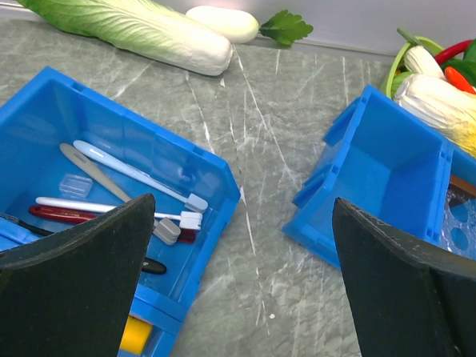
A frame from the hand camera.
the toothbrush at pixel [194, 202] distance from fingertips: 25 centimetres
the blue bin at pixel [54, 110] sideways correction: left by 21 centimetres
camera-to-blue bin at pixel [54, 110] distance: 33 centimetres
